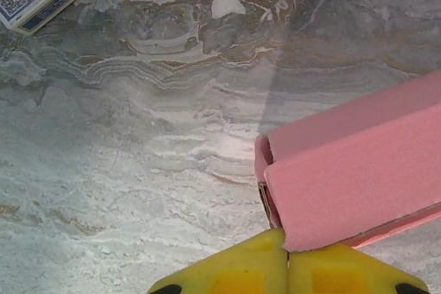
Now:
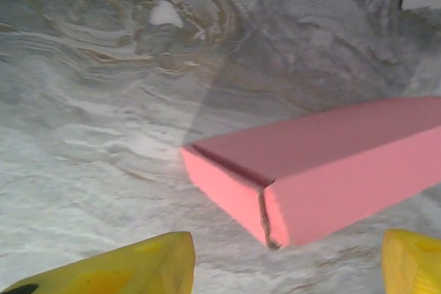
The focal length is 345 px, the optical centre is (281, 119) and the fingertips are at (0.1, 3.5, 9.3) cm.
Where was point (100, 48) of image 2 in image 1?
[170, 56]
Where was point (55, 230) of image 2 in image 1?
[163, 241]
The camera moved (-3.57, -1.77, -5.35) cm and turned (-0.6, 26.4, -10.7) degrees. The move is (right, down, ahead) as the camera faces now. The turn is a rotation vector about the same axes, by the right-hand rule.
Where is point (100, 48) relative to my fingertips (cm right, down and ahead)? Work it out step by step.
Match in image 1: (170, 56)
Lens distortion: small
Without the rotation = (170, 56) rotated by (0.6, -26.4, 10.7) degrees = (-33, -12)
Shift in x = -33 − 100 = -133 px
Pixels from centre = -33 − 281 = -314 px
Depth = (focal length × move right − pixels from centre × move ahead) / shift = (345 × (-3.57) − (-314) × (-5.35)) / (-133) = (-1231.65 − 1679.9) / (-133) = -2911.55 / (-133) = 21.9 cm
Right of the camera = (x − centre x) × depth / focal length = (100 − 281) × 21.9 / 345 = -11.5 cm
Down from the camera = (y − centre y) × depth / focal length = (48 − 119) × 21.9 / 345 = -4.5 cm
From the fingertips = (right, down, depth) − fingertips = (-11.5, -4.5, 21.9) − (0.1, 3.5, 9.3) = (-11.6, -8.0, 12.6) cm
Between the fingers? no
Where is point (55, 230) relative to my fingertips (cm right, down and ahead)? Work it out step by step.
Match in image 1: (163, 241)
Lens distortion: small
Without the rotation = (163, 241) rotated by (0.6, -26.4, 10.7) degrees = (-98, 230)
Shift in x = -98 − 55 = -153 px
Pixels from centre = -98 − 281 = -379 px
Depth = (focal length × move right − pixels from centre × move ahead) / shift = (345 × (-3.57) − (-379) × (-5.35)) / (-153) = (-1231.65 − 2027.65) / (-153) = -3259.3 / (-153) = 21.3 cm
Right of the camera ≈ -14.1 cm
Down from the camera ≈ 6.9 cm
From the fingertips = (right, down, depth) − fingertips = (-14.1, 6.9, 21.3) − (0.1, 3.5, 9.3) = (-14.2, 3.4, 12.0) cm
Between the fingers? no
